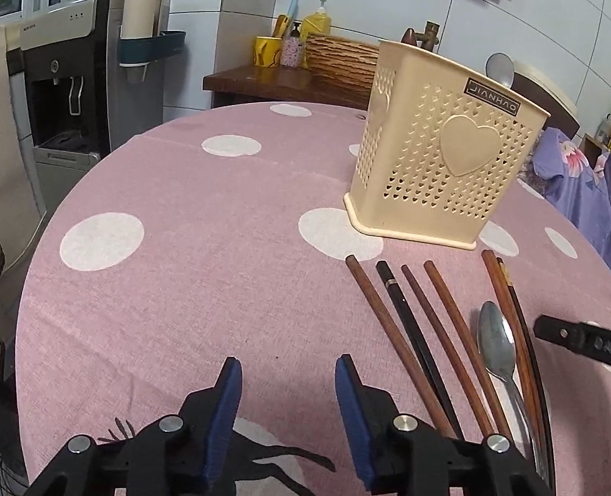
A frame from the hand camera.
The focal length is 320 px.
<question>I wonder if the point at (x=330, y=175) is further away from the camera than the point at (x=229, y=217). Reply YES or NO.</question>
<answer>YES.</answer>
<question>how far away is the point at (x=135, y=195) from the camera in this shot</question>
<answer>Roughly 24.8 cm.</answer>
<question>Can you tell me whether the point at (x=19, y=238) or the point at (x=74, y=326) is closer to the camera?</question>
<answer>The point at (x=74, y=326).</answer>
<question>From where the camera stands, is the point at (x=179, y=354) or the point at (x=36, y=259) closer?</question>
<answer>The point at (x=179, y=354).</answer>
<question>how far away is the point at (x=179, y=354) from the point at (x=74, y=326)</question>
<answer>Roughly 6.9 cm.</answer>
